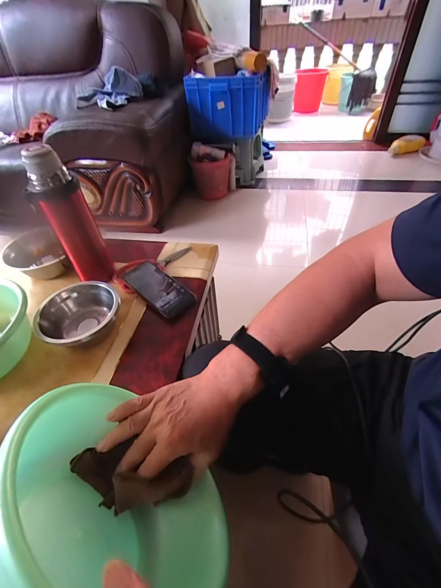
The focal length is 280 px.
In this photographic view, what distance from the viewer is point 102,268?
596mm

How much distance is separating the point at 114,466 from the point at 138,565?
0.093 metres

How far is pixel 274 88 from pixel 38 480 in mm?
2627

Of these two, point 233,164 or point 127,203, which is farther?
point 233,164

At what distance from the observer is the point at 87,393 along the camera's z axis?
301 millimetres

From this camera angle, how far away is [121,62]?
6.542 feet

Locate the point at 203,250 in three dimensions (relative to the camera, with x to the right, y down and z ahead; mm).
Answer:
(-42, -105, 662)

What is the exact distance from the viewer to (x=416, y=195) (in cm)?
206.2

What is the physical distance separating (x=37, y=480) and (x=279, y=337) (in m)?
0.283

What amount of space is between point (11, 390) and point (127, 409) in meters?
0.248

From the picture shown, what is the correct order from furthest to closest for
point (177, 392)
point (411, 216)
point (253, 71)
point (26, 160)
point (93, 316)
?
1. point (253, 71)
2. point (93, 316)
3. point (26, 160)
4. point (177, 392)
5. point (411, 216)

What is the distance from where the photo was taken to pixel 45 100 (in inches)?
84.76

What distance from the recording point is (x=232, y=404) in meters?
0.305

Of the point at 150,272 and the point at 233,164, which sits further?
the point at 233,164

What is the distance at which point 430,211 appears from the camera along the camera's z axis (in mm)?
254

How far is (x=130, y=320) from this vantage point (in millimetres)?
541

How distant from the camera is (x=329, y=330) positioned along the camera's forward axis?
0.313 meters

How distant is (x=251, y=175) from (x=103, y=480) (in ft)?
7.738

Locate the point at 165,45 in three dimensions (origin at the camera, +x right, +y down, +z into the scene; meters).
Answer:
(-0.366, -1.644, 1.825)

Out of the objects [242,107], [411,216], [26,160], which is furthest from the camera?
[242,107]

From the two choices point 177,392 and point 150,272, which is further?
point 150,272

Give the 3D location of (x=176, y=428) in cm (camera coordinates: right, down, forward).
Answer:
(-4.6, 13.9, 28.7)

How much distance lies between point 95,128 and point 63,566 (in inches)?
61.67
